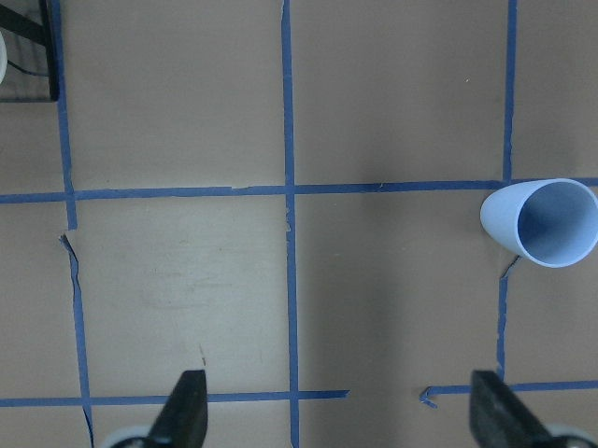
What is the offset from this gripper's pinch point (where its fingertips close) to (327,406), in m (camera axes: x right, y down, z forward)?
(0.018, 0.153, 0.343)

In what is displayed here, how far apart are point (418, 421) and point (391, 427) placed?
3.2 cm

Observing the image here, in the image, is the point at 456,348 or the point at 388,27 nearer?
the point at 388,27

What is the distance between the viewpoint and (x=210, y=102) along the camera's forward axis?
0.46 m

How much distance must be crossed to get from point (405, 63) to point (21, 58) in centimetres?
40.1

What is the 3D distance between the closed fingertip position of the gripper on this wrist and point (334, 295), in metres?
0.33

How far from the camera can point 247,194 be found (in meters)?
0.47

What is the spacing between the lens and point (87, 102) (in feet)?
1.51

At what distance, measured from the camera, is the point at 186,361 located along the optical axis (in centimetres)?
49.4

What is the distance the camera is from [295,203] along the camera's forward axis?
47.6 centimetres

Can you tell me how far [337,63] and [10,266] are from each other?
421mm

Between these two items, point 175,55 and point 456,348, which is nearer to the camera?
point 175,55

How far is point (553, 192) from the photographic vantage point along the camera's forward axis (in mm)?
418

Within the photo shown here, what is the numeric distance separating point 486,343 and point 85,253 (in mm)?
463

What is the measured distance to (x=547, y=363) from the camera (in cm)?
50.2

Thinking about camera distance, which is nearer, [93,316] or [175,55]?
[175,55]

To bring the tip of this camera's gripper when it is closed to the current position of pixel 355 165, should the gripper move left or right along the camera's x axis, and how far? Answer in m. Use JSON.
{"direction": "right", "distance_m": 0.047}

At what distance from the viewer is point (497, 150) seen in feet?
1.55

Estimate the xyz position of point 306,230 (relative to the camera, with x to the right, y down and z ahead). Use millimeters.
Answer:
(5, 5, 480)

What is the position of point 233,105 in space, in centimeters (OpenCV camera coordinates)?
(-7.3, -12.9, 46.3)

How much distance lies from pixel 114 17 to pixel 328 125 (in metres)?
0.25

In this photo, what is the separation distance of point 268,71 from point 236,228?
0.563ft

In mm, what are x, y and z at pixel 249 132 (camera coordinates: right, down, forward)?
(-55, -101, 467)

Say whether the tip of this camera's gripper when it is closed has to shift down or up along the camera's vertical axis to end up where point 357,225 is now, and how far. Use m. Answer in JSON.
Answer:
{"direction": "up", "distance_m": 0.058}

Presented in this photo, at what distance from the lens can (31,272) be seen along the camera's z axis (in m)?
0.48
